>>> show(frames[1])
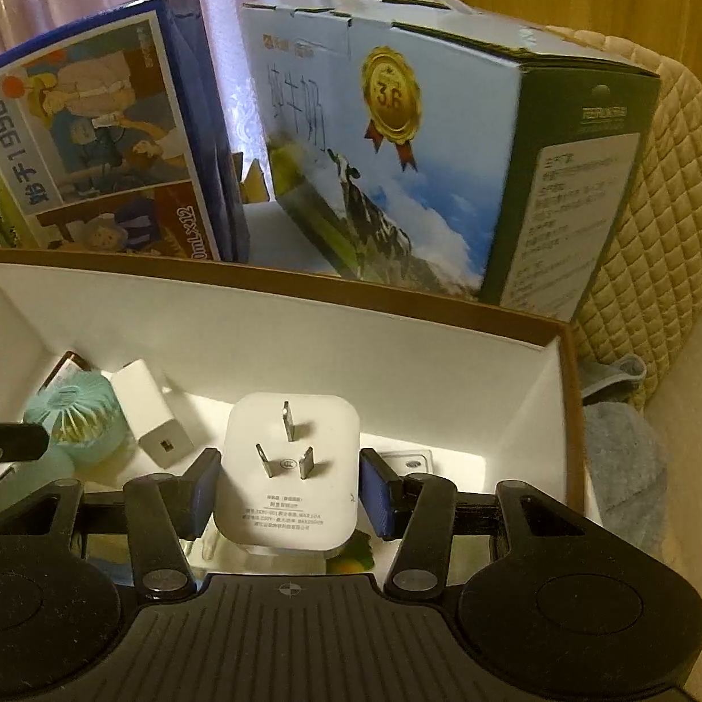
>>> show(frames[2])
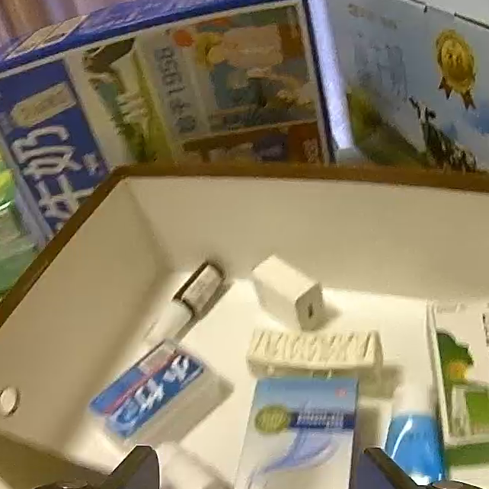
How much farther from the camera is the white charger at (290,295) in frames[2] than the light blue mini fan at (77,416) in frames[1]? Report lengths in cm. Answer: 17.8 cm
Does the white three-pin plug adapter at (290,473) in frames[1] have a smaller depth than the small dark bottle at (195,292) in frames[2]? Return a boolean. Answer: true
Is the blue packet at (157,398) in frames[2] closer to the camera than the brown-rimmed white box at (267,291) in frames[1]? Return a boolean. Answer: false
